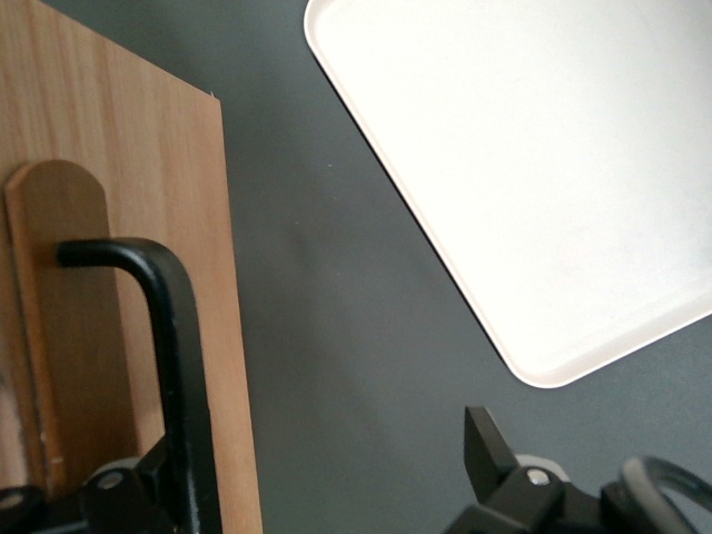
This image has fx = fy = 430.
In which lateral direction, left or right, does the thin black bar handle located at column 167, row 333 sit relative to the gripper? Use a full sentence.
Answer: To center on the thin black bar handle located at column 167, row 333, the arm must translate left.
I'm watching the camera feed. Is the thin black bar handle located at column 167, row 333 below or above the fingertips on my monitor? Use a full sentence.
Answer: The thin black bar handle located at column 167, row 333 appears above the fingertips in the image.
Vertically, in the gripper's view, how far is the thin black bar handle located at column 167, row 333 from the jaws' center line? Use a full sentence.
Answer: Seen from the wrist camera, the thin black bar handle located at column 167, row 333 sits off the gripper axis vertically, at 0.043 m up.
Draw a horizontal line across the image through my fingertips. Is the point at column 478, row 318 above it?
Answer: Yes.
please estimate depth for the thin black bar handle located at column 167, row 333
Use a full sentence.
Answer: The thin black bar handle located at column 167, row 333 has a depth from the camera of 0.106 m.
